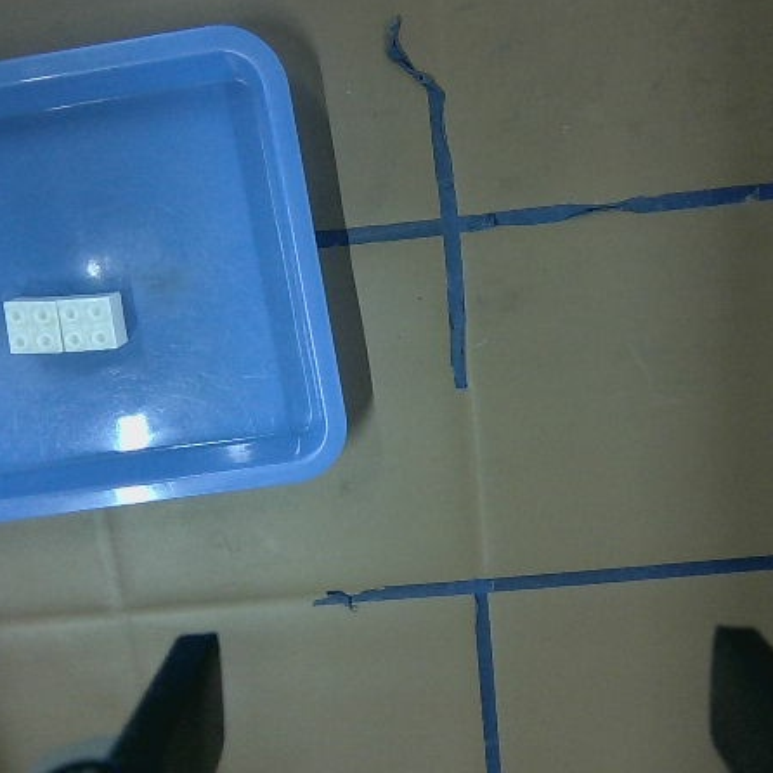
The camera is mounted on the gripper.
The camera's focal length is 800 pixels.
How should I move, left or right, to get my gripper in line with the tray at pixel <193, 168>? left
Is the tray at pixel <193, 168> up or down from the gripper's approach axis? up
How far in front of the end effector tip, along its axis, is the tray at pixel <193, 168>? 13.0 inches
